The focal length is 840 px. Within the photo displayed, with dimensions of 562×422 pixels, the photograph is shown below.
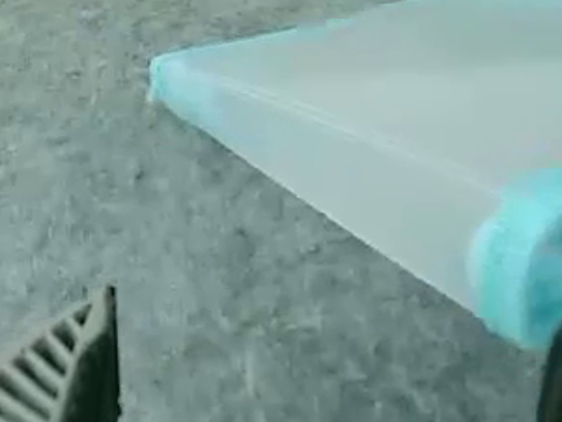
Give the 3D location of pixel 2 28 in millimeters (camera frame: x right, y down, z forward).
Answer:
(-123, -80, 360)

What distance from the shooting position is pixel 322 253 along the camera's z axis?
11.20 inches

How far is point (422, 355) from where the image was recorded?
263mm

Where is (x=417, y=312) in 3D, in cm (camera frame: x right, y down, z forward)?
(4.2, 3.2, 27.0)

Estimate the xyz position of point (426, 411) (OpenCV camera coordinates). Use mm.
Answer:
(42, 58, 254)

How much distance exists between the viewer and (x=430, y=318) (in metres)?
0.269

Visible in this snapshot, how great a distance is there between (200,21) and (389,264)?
0.139 m

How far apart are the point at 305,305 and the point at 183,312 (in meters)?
0.040

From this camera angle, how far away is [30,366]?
106 millimetres

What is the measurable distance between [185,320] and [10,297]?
6.3cm

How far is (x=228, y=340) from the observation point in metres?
0.271

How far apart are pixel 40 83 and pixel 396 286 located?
169mm

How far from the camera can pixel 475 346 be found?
26.3 cm

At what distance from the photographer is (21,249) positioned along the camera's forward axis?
296mm

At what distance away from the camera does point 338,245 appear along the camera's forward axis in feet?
0.938

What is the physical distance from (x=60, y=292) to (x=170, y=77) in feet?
0.279

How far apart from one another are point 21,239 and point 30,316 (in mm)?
32

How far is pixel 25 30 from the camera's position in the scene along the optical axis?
1.177 ft
